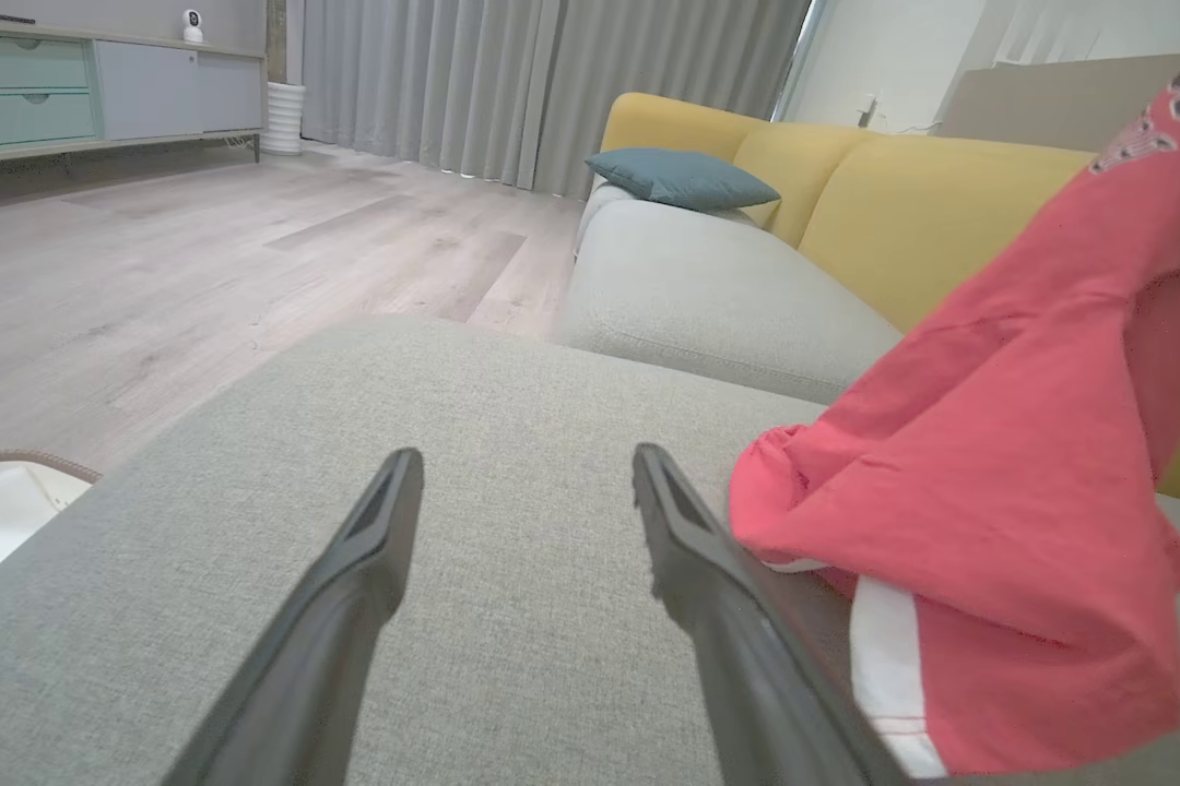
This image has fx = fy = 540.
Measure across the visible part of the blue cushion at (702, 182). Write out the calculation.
Actual size ~ 64.0 cm
Endpoints: (588, 158), (776, 198)
Size in the image = sqrt((776 - 588)**2 + (198 - 158)**2) = 192 px
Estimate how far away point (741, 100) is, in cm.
324.2
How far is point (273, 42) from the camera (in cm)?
283.6
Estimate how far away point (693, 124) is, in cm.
259.4
